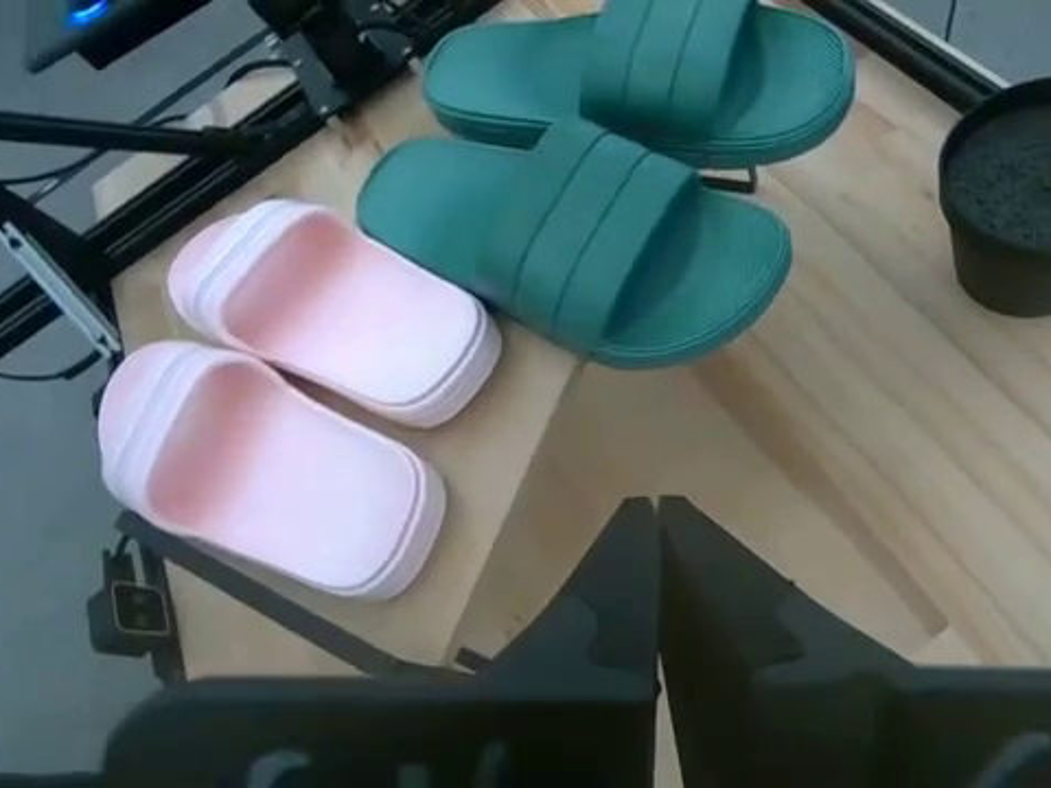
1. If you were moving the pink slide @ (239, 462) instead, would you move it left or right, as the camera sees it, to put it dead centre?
right
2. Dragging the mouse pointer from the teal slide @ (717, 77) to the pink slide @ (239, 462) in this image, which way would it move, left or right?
left
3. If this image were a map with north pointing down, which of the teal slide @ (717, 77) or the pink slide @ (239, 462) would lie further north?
the pink slide
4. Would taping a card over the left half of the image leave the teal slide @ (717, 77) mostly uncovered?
yes
